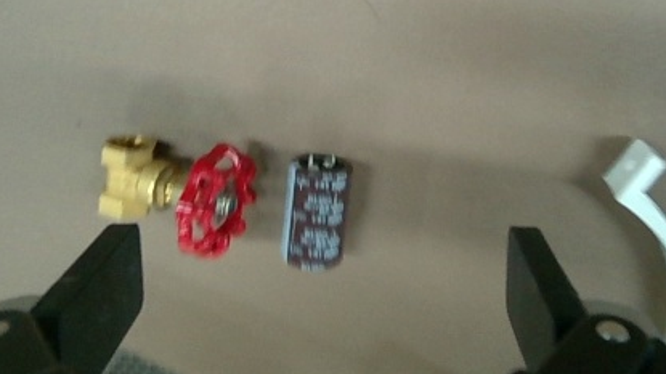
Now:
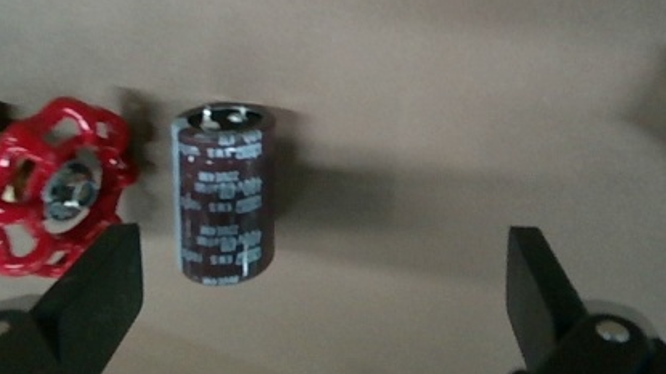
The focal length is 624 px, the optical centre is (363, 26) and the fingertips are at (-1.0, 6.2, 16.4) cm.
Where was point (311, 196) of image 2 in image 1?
[368, 218]
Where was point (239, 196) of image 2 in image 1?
[330, 214]
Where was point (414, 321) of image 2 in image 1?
[430, 310]
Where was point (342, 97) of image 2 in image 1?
[394, 154]
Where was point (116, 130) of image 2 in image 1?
[250, 166]
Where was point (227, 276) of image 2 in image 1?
[317, 266]
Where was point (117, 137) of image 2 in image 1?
[250, 170]
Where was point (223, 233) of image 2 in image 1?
[318, 236]
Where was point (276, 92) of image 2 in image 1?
[352, 148]
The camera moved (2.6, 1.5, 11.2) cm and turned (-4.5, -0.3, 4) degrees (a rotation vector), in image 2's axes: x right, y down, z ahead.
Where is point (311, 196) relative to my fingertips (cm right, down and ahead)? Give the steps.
Same point in image 1: (368, 218)
Lens distortion: small
With the camera's turn undone = (368, 218) rotated by (4.5, 0.3, -4) degrees = (383, 165)
Disparity in x = 383 - 311 = 72 px
Pixels from centre = 383 - 363 = 20 px
Depth = (focal length * move right - pixels from centre * move ahead) / disparity = (624 * 2.6 - 20 * 11.2) / 72 = (1622.4 - 224) / 72 = 1398.4 / 72 = 19.4 cm
Right of the camera = (x - centre x) * depth / focal length = (311 - 363) * 19.4 / 624 = -1.6 cm
Down from the camera = (y - centre y) * depth / focal length = (196 - 26) * 19.4 / 624 = 5.3 cm
From the fingertips = (right, down, depth) - fingertips = (-1.6, 5.3, 19.4) - (-1.0, 6.2, 16.4) = (-0.6, -0.9, 3.0) cm
Would the fingertips close on that exact spot? no
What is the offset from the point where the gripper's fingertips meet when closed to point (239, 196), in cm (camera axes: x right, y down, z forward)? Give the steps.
Same point in image 1: (330, 214)
Lens distortion: small
With the camera's turn undone = (330, 214) rotated by (4.5, 0.3, -4) degrees = (345, 163)
Disparity in x = 345 - 239 = 106 px
Pixels from centre = 345 - 363 = -18 px
Depth = (focal length * move right - pixels from centre * move ahead) / disparity = (624 * 2.6 - (-18) * 11.2) / 106 = (1622.4 - (-201.6)) / 106 = 1824 / 106 = 17.2 cm
Right of the camera = (x - centre x) * depth / focal length = (239 - 363) * 17.2 / 624 = -3.4 cm
Down from the camera = (y - centre y) * depth / focal length = (196 - 26) * 17.2 / 624 = 4.7 cm
From the fingertips = (right, down, depth) - fingertips = (-3.4, 4.7, 17.2) - (-1.0, 6.2, 16.4) = (-2.4, -1.5, 0.8) cm
Would the fingertips close on that exact spot? maybe
